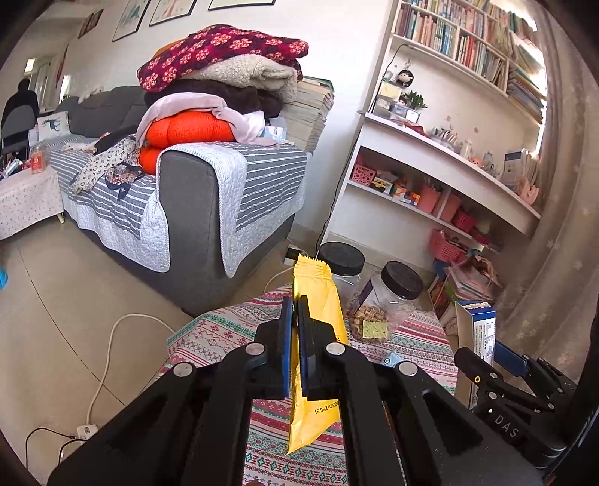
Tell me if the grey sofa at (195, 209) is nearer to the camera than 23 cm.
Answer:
No
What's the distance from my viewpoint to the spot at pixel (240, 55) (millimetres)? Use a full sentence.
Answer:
The spot at pixel (240, 55) lies at roughly 472 mm from the camera.
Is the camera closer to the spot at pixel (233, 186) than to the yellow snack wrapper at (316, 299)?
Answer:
No
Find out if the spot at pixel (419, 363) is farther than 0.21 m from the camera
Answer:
Yes
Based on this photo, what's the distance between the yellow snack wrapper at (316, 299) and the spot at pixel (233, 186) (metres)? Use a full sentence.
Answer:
A string stretched from the yellow snack wrapper at (316, 299) to the spot at pixel (233, 186) would measure 0.411 m.
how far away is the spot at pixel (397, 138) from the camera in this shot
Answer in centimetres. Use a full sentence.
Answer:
The distance between the lens and the spot at pixel (397, 138) is 67.8 cm.
